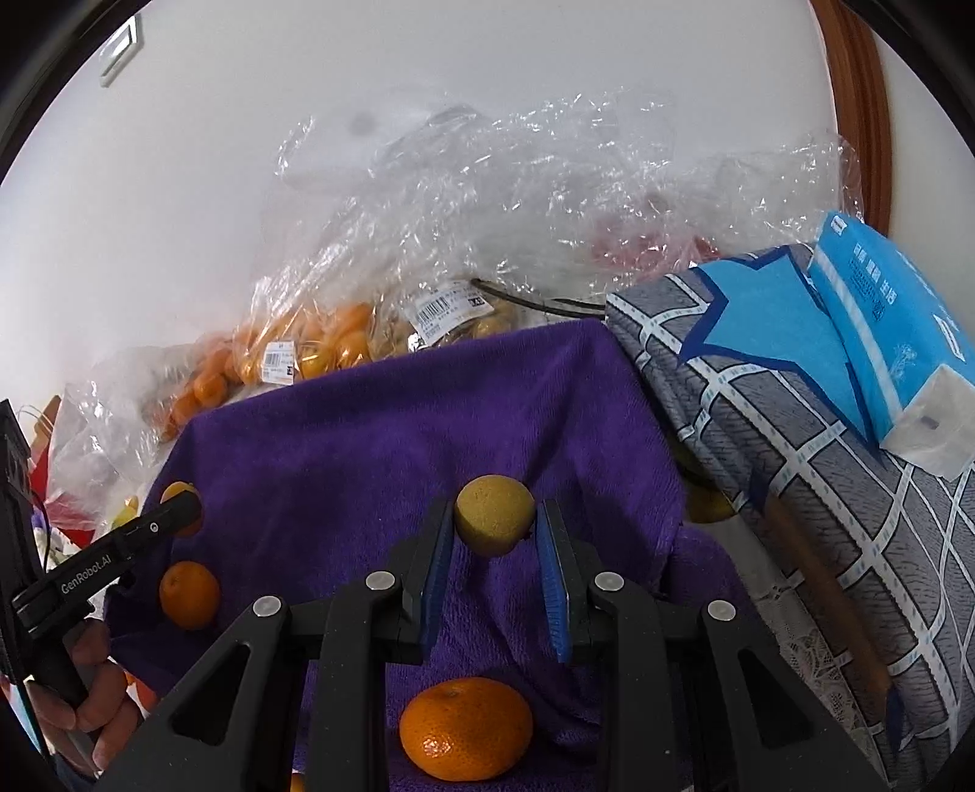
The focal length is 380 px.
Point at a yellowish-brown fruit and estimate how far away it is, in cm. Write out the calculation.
Location: (495, 515)
Edge pixels: (462, 540), (525, 485)
Apparent size = sqrt((525 - 462)^2 + (540 - 485)^2) = 84 px
Physical size: about 2.7 cm
Distance from the camera = focal length * physical size / apparent size = 380 * 2.7 / 84 = 12.2 cm
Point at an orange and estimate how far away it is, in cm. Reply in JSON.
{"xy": [467, 728], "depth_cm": 7.6}
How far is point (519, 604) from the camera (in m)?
0.130
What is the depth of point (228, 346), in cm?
34.4
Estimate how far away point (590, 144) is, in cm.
24.3
